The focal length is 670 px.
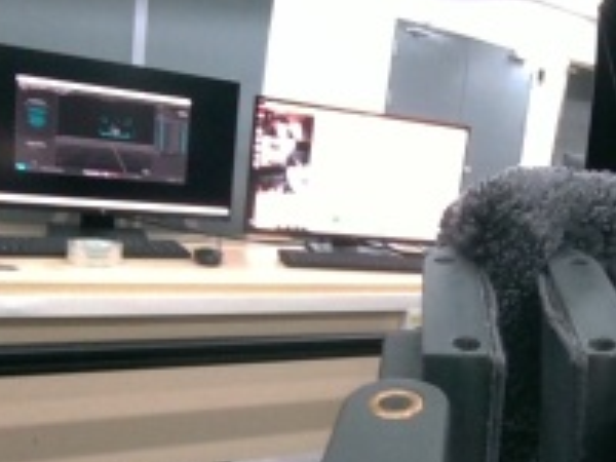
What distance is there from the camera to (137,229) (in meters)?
1.849

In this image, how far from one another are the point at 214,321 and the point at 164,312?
0.335 feet

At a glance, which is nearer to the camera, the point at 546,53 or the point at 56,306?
the point at 56,306

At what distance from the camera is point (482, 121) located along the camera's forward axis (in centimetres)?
507.5

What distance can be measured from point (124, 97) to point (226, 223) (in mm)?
400

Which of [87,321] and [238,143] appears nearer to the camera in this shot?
[87,321]

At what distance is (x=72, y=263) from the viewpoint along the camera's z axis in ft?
4.744

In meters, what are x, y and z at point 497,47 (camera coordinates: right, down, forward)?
(1.443, -1.403, 4.994)

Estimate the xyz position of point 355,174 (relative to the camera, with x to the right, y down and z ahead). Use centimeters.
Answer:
(13.7, -15.7, 187.5)

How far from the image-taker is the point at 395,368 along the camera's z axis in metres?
0.079

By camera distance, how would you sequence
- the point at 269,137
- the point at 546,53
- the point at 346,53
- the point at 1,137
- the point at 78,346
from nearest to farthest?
the point at 78,346, the point at 1,137, the point at 269,137, the point at 346,53, the point at 546,53

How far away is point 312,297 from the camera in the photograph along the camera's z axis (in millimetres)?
1483

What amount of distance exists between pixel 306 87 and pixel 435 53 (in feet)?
3.609

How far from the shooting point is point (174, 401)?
4.816 ft

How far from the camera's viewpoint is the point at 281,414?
5.140 ft

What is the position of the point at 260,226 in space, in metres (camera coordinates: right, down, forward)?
(-0.119, -0.011, 1.848)

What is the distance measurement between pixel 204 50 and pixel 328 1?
255.8 centimetres

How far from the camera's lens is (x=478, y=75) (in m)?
4.994

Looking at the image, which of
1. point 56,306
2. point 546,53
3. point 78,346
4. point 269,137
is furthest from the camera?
point 546,53

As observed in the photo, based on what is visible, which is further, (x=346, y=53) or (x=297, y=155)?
(x=346, y=53)

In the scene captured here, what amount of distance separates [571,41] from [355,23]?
6.592ft

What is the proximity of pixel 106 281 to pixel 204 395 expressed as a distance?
32.7cm

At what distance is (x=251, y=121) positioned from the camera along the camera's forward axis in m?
1.860
